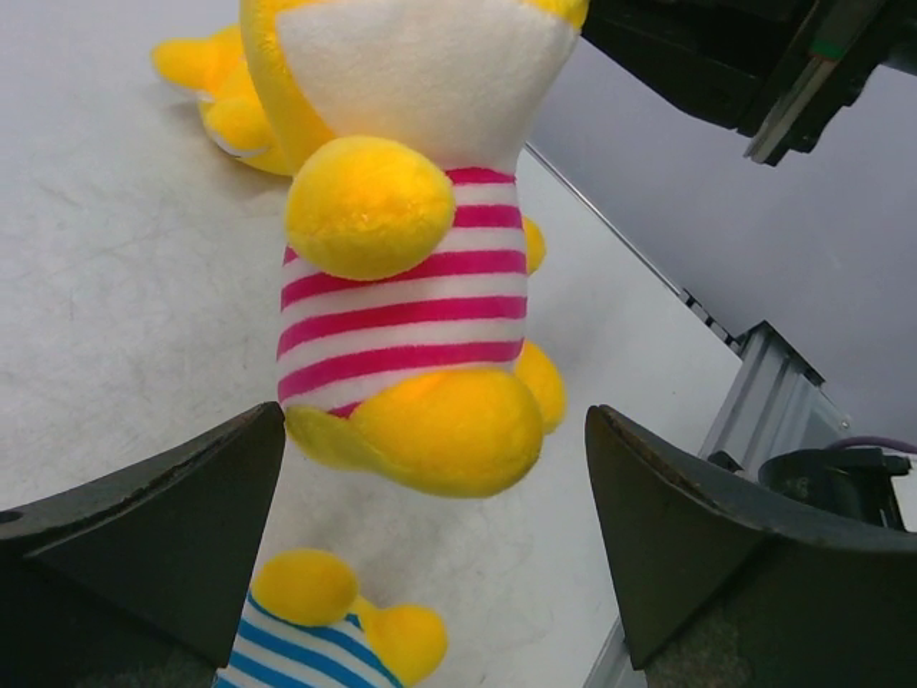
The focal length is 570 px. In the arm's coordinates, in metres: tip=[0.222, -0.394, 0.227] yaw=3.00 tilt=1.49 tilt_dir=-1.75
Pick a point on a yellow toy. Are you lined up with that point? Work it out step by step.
Yellow toy: pixel (399, 103)
Where the gripper would land if lowered straight down: (436, 415)
Gap right in the picture: about -0.034 m
Gap up in the picture: about 0.041 m
Picture right, in the arm's axes = (cos(yaw), sin(yaw)) = (cos(3.00), sin(3.00)) = (-0.990, 0.141)
Picture up, in the arm's axes = (-sin(yaw), cos(yaw)) = (-0.141, -0.990)
Move = gap right * picture right + gap up * picture up = -0.034 * (-0.990, 0.141) + 0.041 * (-0.141, -0.990) = (0.028, -0.045) m
Target = tip + move = (0.222, -0.394) + (0.028, -0.045) = (0.250, -0.439) m
Length of the move = sqrt(0.028^2 + (-0.045)^2) = 0.053 m
Lined up (within 0.02 m)? 0.053 >= 0.02, so no
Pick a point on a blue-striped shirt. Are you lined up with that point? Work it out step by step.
Blue-striped shirt: pixel (278, 652)
Where the gripper would land if lowered straight down: (436, 415)
Gap right in the picture: about -0.008 m
Gap up in the picture: about -0.045 m
Picture right, in the arm's axes = (cos(yaw), sin(yaw)) = (cos(3.00), sin(3.00)) = (-0.990, 0.141)
Picture up, in the arm's axes = (-sin(yaw), cos(yaw)) = (-0.141, -0.990)
Move = gap right * picture right + gap up * picture up = -0.008 * (-0.990, 0.141) + (-0.045) * (-0.141, -0.990) = (0.014, 0.043) m
Target = tip + move = (0.222, -0.394) + (0.014, 0.043) = (0.236, -0.351) m
Length of the move = sqrt(0.014^2 + 0.043^2) = 0.045 m
Lined up (within 0.02 m)? 0.045 >= 0.02, so no
